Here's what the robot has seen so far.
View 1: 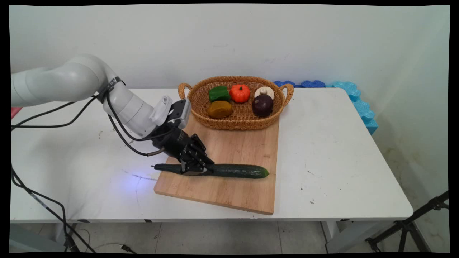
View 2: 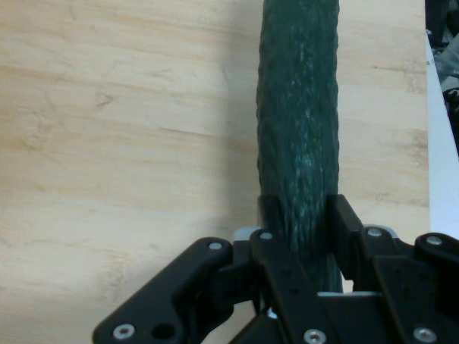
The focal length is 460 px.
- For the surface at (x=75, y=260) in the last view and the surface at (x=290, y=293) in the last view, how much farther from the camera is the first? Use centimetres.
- The difference in camera distance, the surface at (x=75, y=260) in the last view minus the surface at (x=290, y=293) in the last view, is 12.3 cm.
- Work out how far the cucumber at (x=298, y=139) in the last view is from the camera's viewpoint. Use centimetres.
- The distance between the camera and the cucumber at (x=298, y=139) in the last view comes out to 19.3 cm.
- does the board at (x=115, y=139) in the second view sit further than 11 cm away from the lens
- yes
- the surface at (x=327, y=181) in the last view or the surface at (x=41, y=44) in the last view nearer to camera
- Of the surface at (x=327, y=181) in the last view and the surface at (x=41, y=44) in the last view, the one in front from the camera's view is the surface at (x=327, y=181) in the last view.
